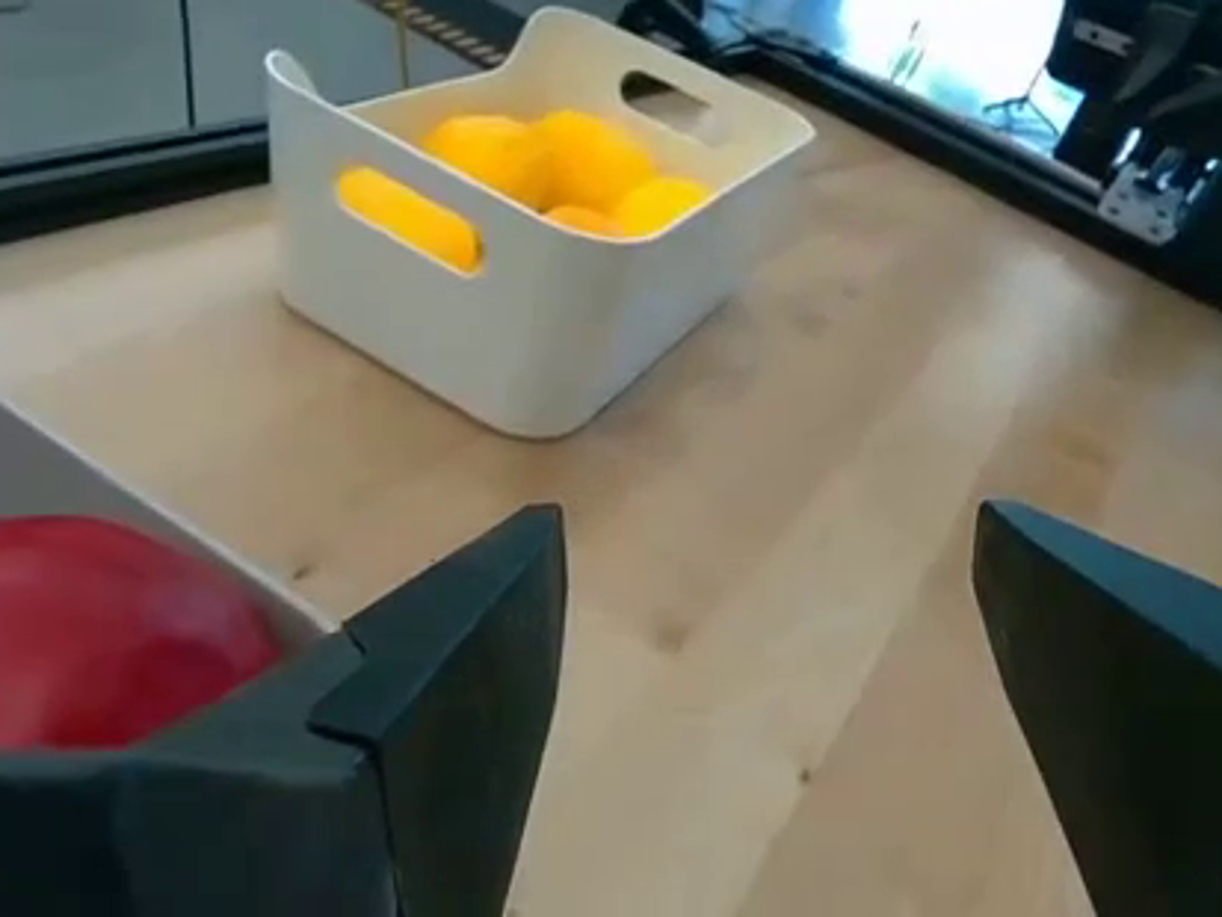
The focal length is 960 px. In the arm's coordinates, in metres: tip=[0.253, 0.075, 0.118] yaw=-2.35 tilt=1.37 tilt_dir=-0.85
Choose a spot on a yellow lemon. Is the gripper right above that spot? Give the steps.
Yellow lemon: pixel (489, 146)
Going straight down, the gripper lands: below the picture
Offset right in the picture ~ -0.066 m
Offset up in the picture ~ 0.285 m
Picture right, in the arm's axes = (cos(yaw), sin(yaw)) = (cos(-2.35), sin(-2.35)) = (-0.703, -0.711)
Picture up, in the arm's axes = (-sin(yaw), cos(yaw)) = (0.711, -0.703)
Move = offset right * picture right + offset up * picture up = -0.066 * (-0.703, -0.711) + 0.285 * (0.711, -0.703) = (0.249, -0.153) m
Goal = tip + move = (0.253, 0.075) + (0.249, -0.153) = (0.502, -0.078) m
Distance to move = sqrt(0.249**2 + (-0.153)**2) = 0.292 m
Lined up (within 0.02 m)? 0.292 >= 0.02, so no
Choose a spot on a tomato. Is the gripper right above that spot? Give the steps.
Tomato: pixel (10, 634)
Going straight down, the gripper lands: below the picture
Offset right in the picture ~ -0.079 m
Offset up in the picture ~ -0.009 m, after correcting for the viewing angle (in raw pixels, the point is above the landing spot)
Picture right, in the arm's axes = (cos(yaw), sin(yaw)) = (cos(-2.35), sin(-2.35)) = (-0.703, -0.711)
Picture up, in the arm's axes = (-sin(yaw), cos(yaw)) = (0.711, -0.703)
Move = offset right * picture right + offset up * picture up = -0.079 * (-0.703, -0.711) + (-0.009) * (0.711, -0.703) = (0.049, 0.062) m
Goal = tip + move = (0.253, 0.075) + (0.049, 0.062) = (0.302, 0.137) m
Distance to move = sqrt(0.049**2 + 0.062**2) = 0.079 m
Lined up (within 0.02 m)? 0.079 >= 0.02, so no
